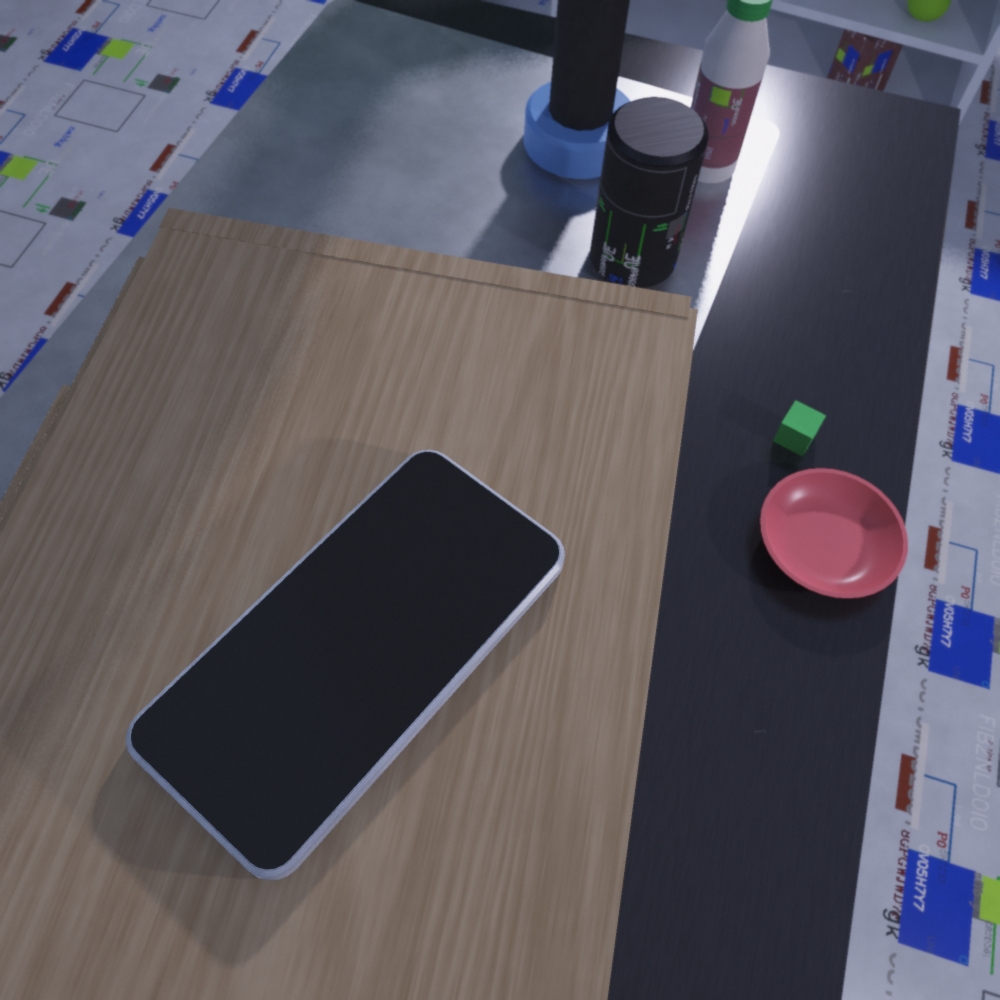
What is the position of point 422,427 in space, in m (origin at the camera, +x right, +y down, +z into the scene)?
(-0.029, -0.027, 0.371)

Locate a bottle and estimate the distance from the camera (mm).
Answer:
(731,83), 709 mm

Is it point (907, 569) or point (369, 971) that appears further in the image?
point (907, 569)

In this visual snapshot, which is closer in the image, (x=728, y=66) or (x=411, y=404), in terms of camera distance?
(x=411, y=404)

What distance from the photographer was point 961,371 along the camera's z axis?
1627 millimetres

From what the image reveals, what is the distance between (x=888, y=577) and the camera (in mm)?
599

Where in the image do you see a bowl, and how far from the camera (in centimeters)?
[834,533], 62.7 centimeters

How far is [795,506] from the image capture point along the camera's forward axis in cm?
63.5

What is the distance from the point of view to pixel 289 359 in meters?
0.385

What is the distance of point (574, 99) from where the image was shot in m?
0.741

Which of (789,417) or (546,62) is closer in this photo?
(789,417)

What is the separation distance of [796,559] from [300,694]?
0.397 m

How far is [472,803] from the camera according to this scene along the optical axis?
0.991 ft

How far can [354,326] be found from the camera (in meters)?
0.394

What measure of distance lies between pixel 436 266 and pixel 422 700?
19.0 cm

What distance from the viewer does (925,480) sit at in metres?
1.519

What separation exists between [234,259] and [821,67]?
1631 millimetres

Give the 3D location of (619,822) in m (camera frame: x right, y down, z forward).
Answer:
(0.037, 0.099, 0.301)

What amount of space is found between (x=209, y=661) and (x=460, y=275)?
0.621 feet
